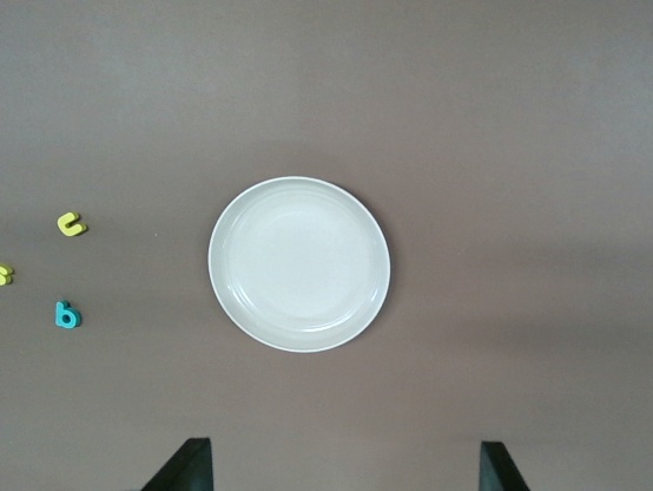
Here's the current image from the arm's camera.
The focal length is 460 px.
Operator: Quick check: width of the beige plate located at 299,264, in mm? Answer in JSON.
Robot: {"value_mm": 202}
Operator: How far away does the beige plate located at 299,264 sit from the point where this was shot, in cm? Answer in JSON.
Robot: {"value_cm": 52.0}
